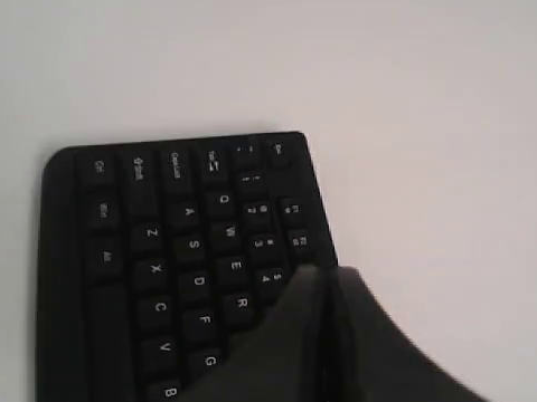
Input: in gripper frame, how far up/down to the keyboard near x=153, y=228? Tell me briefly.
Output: You'd move 0.044m down.
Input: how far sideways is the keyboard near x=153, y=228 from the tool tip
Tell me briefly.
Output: Around 0.082m left.
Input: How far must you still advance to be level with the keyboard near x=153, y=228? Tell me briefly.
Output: 0.150m more.
